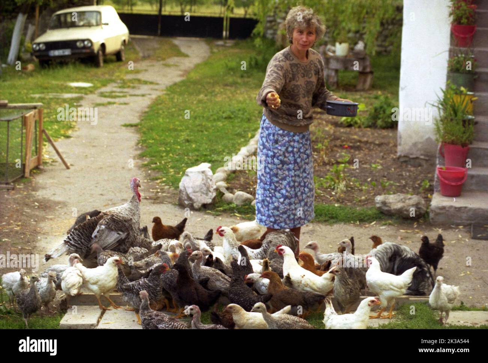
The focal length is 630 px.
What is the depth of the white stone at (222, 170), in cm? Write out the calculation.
Opposite edges: (215, 170), (230, 171)
Actual size ≈ 21.8 cm
Size in pixels = √((230 − 215)² + (171 − 170)²) = 15 px
Distance from the camera = focal length × actual size / size in pixels = 630 × 21.8 / 15 = 915.6 cm
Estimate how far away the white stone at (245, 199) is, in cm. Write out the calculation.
Opposite edges: (233, 198), (254, 198)
Actual size ≈ 27.4 cm
Size in pixels = 254 − 233 = 21 px
Distance from the camera = focal length × actual size / size in pixels = 630 × 27.4 / 21 = 822.0 cm
